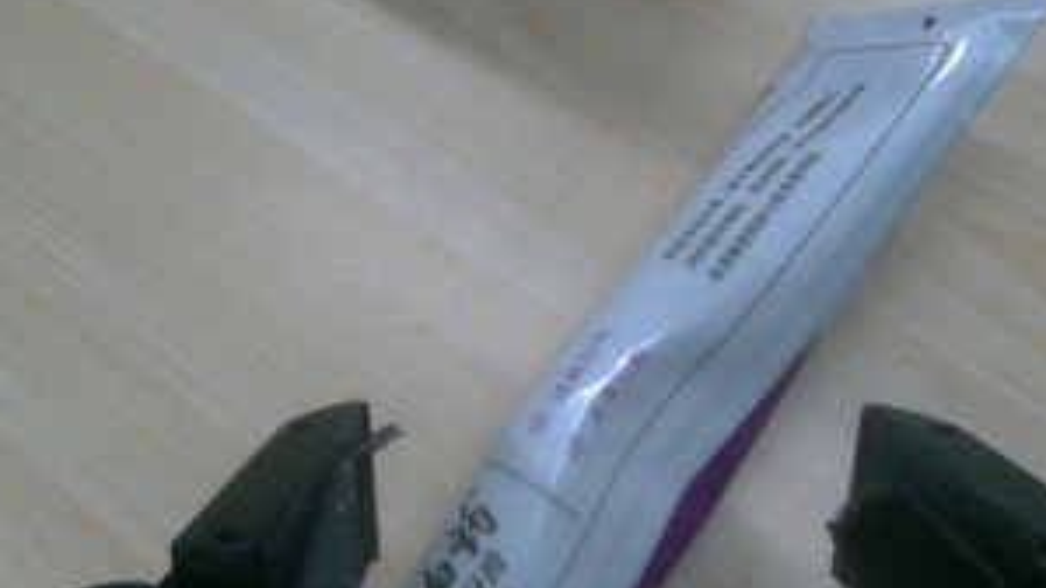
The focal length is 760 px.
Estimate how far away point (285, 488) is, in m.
0.075
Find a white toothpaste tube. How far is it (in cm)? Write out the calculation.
Pixel: (627, 439)
Edges: (571, 341), (740, 459)
Apparent size = √((740 - 571)² + (459 - 341)²) = 206 px
True size ≈ 3.4 cm
Depth = focal length × true size / apparent size = 760 × 3.4 / 206 = 12.5 cm
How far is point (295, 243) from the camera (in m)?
0.157
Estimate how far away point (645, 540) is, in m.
0.116
